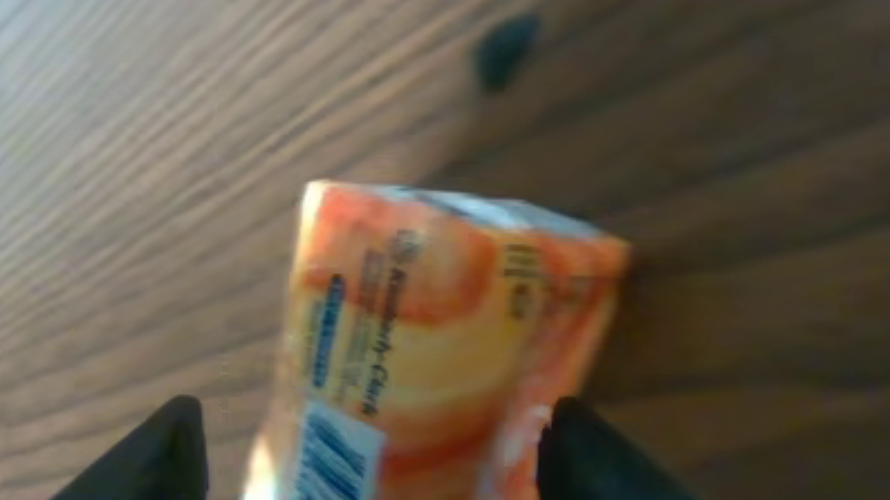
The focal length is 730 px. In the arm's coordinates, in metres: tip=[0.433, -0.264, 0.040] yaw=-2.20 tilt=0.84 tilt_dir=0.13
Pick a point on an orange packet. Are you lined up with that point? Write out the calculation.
Orange packet: pixel (453, 283)
Spot straight below the gripper: (358, 438)
Error right in the picture ≈ 0.018 m
Error up in the picture ≈ 0.019 m
Picture right, in the arm's axes = (cos(yaw), sin(yaw)) = (cos(-2.20), sin(-2.20)) = (-0.589, -0.808)
Picture up, in the arm's axes = (-sin(yaw), cos(yaw)) = (0.808, -0.589)
Move = error right · picture right + error up · picture up = 0.018 · (-0.589, -0.808) + 0.019 · (0.808, -0.589) = (0.005, -0.026) m
New position = tip + move = (0.433, -0.264) + (0.005, -0.026) = (0.438, -0.290) m
Length of the move = √(0.005² + (-0.026)²) = 0.026 m
Lined up (within 0.02 m)? 0.026 ≥ 0.02, so no
